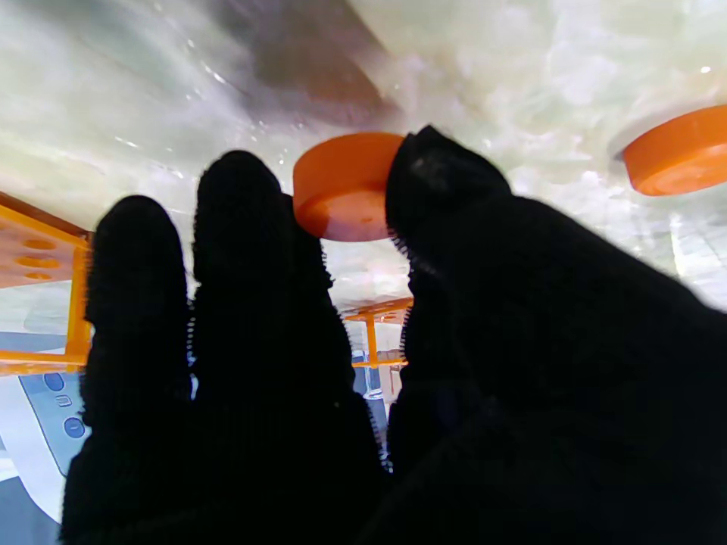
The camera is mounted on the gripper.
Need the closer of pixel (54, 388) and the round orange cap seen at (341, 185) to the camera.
round orange cap seen at (341, 185)
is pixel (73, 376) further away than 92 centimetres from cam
no
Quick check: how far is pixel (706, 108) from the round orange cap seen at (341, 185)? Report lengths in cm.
10.7
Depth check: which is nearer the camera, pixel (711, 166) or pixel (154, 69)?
pixel (154, 69)
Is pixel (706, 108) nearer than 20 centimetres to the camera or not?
yes
